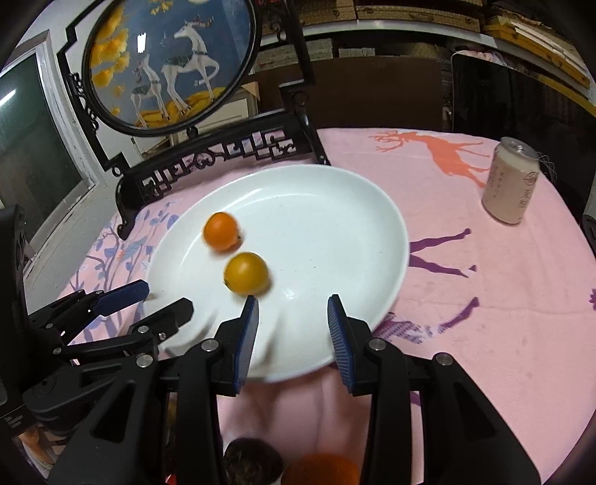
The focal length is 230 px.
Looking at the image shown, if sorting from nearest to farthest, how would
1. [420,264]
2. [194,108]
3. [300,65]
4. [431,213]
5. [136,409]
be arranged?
[136,409] < [420,264] < [431,213] < [300,65] < [194,108]

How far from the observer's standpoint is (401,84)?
68.3cm

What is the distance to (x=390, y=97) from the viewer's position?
2.433 feet

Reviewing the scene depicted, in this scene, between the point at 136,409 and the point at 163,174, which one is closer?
the point at 136,409

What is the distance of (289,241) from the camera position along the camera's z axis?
0.232 meters

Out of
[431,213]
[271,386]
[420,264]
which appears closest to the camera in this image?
[271,386]

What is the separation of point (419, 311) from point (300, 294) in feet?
0.324

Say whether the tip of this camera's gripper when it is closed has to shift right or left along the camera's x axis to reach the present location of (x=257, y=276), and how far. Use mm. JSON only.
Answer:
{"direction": "left", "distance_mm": 30}

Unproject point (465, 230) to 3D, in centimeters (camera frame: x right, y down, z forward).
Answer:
(18.0, -1.4, 19.3)

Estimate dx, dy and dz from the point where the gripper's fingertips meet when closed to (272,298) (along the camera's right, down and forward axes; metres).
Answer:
(-0.020, 0.010, 0.061)

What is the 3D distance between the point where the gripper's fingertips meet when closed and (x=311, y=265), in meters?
0.079

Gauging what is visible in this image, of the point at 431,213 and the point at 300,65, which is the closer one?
the point at 431,213

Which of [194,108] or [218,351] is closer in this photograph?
[218,351]

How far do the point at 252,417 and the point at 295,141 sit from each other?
360 millimetres

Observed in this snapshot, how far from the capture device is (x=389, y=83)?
0.699m

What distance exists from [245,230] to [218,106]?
20.3 centimetres

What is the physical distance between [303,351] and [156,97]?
0.385 metres

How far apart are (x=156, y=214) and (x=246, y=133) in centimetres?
20.7

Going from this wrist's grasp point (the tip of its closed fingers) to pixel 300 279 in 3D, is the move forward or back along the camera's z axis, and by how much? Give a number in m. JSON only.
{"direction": "forward", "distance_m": 0.069}

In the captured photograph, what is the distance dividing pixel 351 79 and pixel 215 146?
759 millimetres

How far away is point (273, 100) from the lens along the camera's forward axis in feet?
3.024

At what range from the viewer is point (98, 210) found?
87.8cm

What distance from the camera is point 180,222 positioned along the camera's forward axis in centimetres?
25.9

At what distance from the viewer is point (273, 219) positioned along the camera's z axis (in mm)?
259

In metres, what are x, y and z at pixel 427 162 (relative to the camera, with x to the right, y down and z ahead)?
(0.200, -0.122, 0.290)

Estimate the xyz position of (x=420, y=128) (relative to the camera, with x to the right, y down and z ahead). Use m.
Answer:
(0.531, -0.487, 0.774)

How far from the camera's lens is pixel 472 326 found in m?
0.130
